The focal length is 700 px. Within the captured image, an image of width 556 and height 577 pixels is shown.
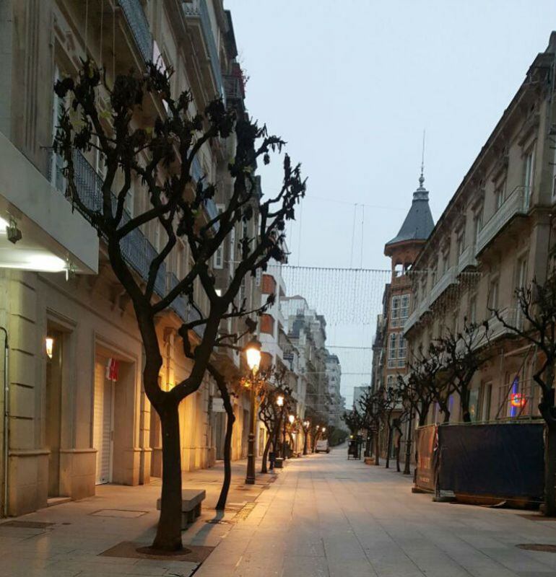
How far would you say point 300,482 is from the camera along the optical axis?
23.2m

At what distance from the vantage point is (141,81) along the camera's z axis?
8.55 m

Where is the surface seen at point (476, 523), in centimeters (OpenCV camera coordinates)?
(367, 433, 1284)

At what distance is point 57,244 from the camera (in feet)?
28.1

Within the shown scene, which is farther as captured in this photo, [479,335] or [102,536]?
[479,335]

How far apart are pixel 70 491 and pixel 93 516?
193 centimetres

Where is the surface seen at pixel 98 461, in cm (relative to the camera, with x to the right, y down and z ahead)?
(-431, 418, 1675)

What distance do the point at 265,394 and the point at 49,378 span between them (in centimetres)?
1709

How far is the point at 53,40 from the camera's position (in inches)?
464

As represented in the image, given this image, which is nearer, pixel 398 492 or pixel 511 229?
pixel 398 492

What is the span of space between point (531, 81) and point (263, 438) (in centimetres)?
4144

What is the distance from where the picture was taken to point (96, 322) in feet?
48.6

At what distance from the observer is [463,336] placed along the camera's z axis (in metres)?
31.9

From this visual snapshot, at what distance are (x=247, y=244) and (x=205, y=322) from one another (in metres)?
1.96

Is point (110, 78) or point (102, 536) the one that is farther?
point (110, 78)

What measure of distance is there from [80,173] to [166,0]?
9749 millimetres

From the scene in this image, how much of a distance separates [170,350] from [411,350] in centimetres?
3076

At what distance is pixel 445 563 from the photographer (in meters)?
8.45

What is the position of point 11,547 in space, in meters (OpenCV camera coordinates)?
(-3.05, 2.97, 7.97)

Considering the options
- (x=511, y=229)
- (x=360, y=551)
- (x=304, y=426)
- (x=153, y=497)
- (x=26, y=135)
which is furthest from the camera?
(x=304, y=426)

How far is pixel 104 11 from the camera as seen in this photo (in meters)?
13.8

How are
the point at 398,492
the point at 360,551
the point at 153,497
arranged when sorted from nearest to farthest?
the point at 360,551, the point at 153,497, the point at 398,492

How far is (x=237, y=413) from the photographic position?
42.2 metres
